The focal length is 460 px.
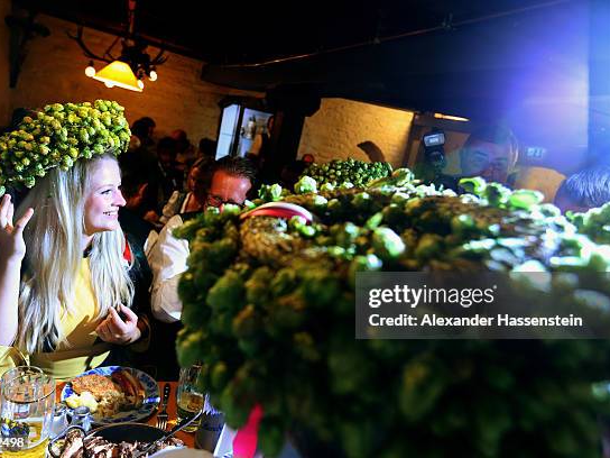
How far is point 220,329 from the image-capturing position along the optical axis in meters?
0.51

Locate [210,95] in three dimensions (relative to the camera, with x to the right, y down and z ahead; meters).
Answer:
(-2.00, -2.80, 9.57)

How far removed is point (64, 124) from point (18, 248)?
49 centimetres

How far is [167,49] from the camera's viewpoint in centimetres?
817

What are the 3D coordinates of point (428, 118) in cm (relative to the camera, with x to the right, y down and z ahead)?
(261, -233, 968)

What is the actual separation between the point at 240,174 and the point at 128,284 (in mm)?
1089

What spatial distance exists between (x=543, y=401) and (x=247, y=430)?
37 centimetres

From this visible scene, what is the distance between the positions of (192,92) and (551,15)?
853cm

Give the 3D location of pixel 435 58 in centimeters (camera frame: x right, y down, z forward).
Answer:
(68, -88, 239)

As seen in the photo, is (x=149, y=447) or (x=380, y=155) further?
(x=380, y=155)

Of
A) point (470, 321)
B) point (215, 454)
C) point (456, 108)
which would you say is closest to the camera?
point (470, 321)

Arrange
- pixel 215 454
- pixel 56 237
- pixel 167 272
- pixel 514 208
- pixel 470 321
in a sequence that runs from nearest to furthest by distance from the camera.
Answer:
pixel 470 321 < pixel 514 208 < pixel 215 454 < pixel 56 237 < pixel 167 272

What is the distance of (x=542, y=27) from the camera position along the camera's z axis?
5.77 ft

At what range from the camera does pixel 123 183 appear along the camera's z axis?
518cm

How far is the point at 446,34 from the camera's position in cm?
231

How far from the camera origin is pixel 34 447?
1142 mm

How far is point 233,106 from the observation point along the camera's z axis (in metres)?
6.89

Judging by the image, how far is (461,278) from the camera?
18.0 inches

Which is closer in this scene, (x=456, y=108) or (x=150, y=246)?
(x=150, y=246)

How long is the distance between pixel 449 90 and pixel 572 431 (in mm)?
3001

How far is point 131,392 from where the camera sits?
1461 mm

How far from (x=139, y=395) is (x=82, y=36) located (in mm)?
8829
